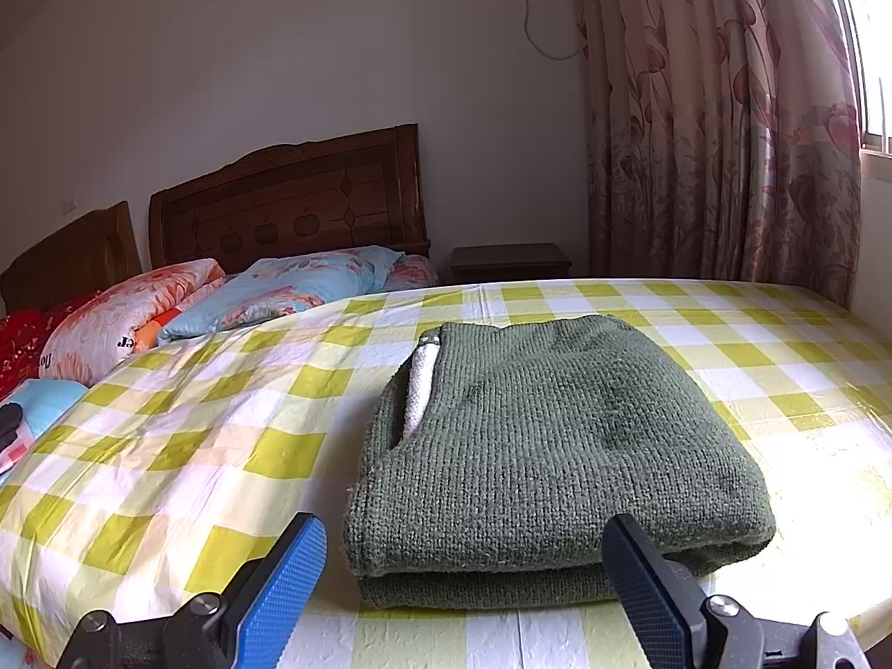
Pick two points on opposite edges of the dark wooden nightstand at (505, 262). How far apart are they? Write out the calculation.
Real size ~ 46.8 cm
Opposite edges: (450, 266), (567, 259)
Size in pixels = sqrt((567 - 450)**2 + (266 - 259)**2) = 117 px
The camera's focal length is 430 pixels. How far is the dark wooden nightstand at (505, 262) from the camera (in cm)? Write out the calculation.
Depth = focal length * real size / size in pixels = 430 * 46.8 / 117 = 172.0 cm
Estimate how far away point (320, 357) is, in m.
0.441
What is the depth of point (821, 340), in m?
0.409
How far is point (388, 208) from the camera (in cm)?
167.6
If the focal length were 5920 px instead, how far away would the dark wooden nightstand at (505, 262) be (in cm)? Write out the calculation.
Depth = focal length * real size / size in pixels = 5920 * 46.8 / 117 = 2368.0 cm
